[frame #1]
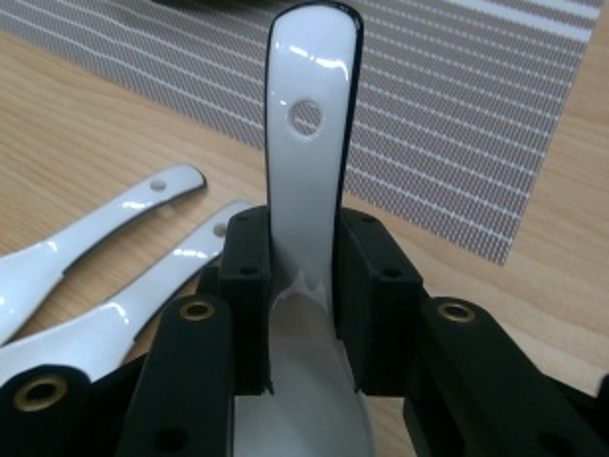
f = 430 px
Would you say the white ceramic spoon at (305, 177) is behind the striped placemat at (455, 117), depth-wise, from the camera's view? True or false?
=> False
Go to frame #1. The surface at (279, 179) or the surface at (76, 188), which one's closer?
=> The surface at (279, 179)
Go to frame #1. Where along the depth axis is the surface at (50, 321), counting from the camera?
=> 15.0 centimeters
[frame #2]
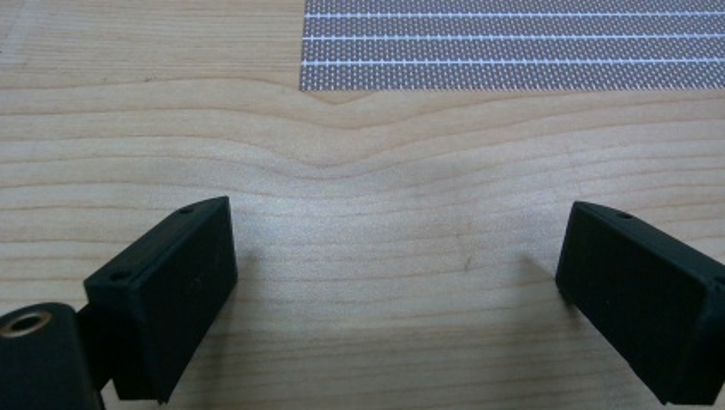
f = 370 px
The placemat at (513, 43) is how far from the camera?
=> 13.7 centimeters
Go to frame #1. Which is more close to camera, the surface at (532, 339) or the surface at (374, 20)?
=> The surface at (532, 339)
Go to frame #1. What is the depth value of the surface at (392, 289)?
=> 7.7 centimeters
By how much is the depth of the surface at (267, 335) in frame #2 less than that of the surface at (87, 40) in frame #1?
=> 13.7 centimeters
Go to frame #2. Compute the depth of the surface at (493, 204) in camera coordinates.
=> 11.0 centimeters
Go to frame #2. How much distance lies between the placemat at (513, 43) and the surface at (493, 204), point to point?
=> 6.8 centimeters
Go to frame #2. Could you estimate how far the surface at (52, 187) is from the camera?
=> 11.1 centimeters
